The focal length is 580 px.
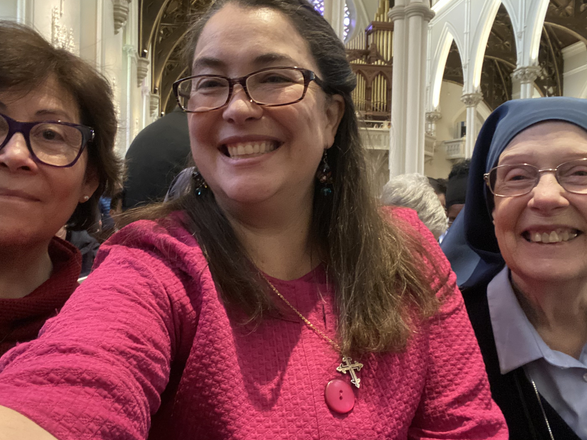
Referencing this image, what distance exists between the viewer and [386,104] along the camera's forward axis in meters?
19.2

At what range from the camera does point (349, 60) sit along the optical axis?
1.26m

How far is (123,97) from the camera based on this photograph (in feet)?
43.7

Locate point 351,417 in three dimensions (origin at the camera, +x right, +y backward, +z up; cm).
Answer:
(9, -94, -32)

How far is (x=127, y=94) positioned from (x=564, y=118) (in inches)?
542

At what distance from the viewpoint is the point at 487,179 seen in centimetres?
147

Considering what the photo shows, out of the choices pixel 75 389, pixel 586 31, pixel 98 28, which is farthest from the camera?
pixel 586 31

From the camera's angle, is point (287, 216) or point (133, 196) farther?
point (133, 196)

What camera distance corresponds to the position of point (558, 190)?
4.36 ft

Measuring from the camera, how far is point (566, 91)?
21.1 meters

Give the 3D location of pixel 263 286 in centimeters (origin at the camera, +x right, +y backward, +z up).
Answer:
(-5, -104, -12)

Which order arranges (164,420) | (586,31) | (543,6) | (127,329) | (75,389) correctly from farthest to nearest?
(586,31), (543,6), (164,420), (127,329), (75,389)

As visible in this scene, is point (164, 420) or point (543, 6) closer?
point (164, 420)

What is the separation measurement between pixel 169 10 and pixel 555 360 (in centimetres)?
1894

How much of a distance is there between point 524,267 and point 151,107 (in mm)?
19847

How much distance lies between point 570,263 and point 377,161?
0.52 meters

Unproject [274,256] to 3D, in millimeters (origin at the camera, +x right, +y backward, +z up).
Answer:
(-38, -1161, -74)

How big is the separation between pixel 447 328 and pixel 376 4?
23.2m

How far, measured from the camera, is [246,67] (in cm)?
107

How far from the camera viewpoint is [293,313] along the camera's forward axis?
3.40 feet

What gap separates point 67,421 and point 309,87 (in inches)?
29.5

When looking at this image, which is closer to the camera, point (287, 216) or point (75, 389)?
point (75, 389)

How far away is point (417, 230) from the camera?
1319mm
